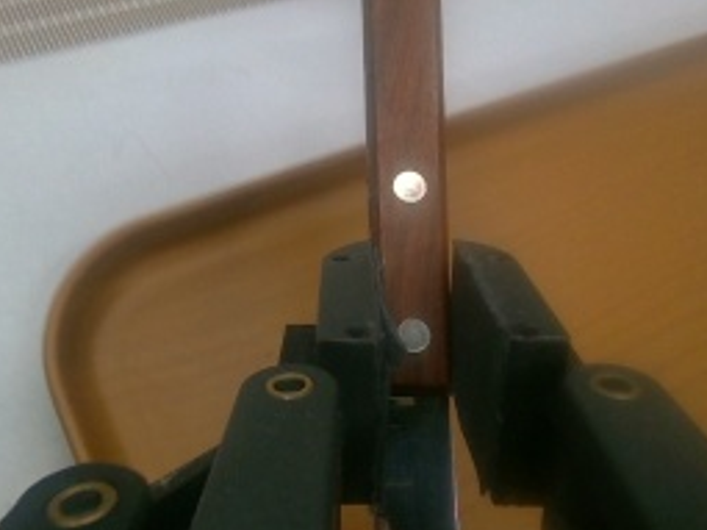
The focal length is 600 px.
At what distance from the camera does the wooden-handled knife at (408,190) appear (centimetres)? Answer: ~10.2 cm
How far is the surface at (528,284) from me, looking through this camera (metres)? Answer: ~0.091 m
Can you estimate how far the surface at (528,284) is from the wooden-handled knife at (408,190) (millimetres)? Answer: ~26 mm
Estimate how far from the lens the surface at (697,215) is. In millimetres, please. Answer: ~209 mm
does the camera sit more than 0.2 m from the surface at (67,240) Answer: no
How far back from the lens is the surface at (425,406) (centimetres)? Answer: ~9.7 cm
